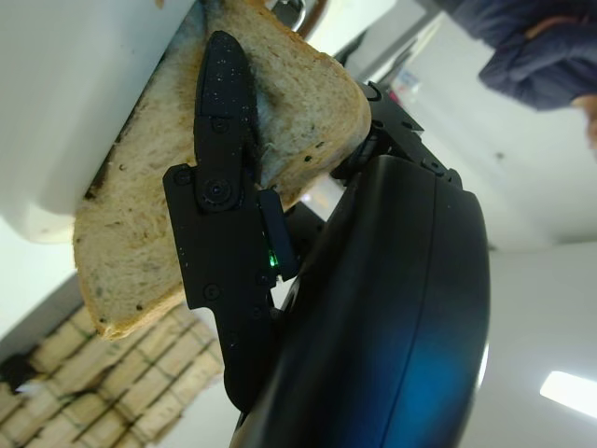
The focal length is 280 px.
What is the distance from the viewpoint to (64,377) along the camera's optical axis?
253.8 centimetres

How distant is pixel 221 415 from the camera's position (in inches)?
109.00

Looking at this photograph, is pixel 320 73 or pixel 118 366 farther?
pixel 118 366

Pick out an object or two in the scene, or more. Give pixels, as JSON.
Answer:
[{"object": "bread", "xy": [308, 103]}, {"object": "dark blue sleeve", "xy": [542, 57]}]

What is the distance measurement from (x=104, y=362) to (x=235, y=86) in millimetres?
3400

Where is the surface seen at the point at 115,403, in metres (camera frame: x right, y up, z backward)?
(-1.591, -1.659, -2.518)

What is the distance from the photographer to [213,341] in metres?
2.869

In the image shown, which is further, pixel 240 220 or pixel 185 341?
pixel 185 341

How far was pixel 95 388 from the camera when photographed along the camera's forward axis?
254.5cm

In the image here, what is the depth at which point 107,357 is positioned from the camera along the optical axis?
2.666 m

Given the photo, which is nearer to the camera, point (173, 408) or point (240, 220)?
point (240, 220)

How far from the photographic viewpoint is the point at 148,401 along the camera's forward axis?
8.411ft

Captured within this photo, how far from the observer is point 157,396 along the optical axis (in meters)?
2.590

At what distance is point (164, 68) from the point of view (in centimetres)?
10.2

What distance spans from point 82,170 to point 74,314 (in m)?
3.514

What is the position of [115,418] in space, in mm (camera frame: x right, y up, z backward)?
(-1563, -1764, -2467)

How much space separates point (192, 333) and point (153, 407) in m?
0.686

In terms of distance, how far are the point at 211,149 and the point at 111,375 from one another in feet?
11.043
